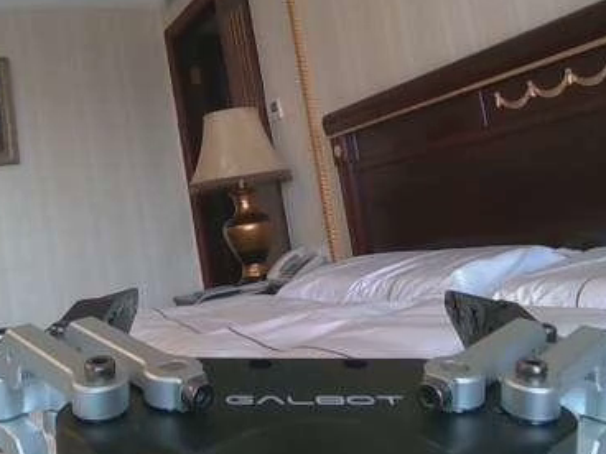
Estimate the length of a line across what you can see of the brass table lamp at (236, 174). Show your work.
Actual size ~ 59.9 cm
Edge pixels: (207, 116), (271, 242)
Size in the image = sqrt((271 - 207)**2 + (242 - 116)**2) = 141 px
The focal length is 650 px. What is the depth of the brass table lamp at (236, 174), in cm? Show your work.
Depth = focal length * actual size / size in the image = 650 * 59.9 / 141 = 276.1 cm
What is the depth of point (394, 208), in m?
2.12
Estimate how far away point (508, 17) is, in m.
1.67
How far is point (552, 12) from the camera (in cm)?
155.3
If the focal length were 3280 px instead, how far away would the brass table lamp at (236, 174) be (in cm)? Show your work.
Depth = focal length * actual size / size in the image = 3280 * 59.9 / 141 = 1393.4 cm
